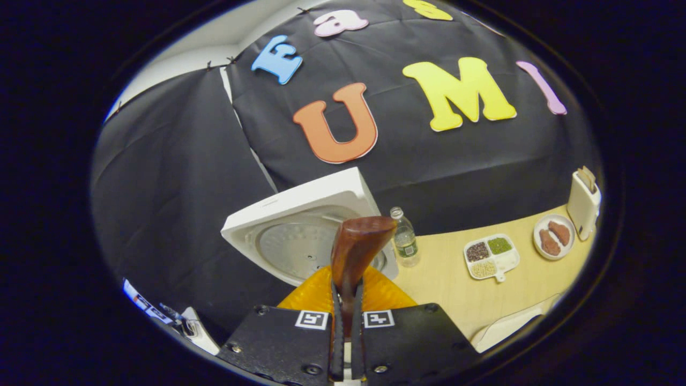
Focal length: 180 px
How far into the scene is the surface at x=376, y=246, counting from the camera? Give it in cm. Leave out the unit.
8

Give the depth of the surface at x=396, y=215 relative to the camera. Give it in cm. Leave out the unit.
41

The surface at x=399, y=101 nearer to the lens than the surface at x=429, y=293?
No.

Say how far the surface at x=429, y=293 is from the surface at x=376, y=246. Give it in cm. Leave out the unit.
43

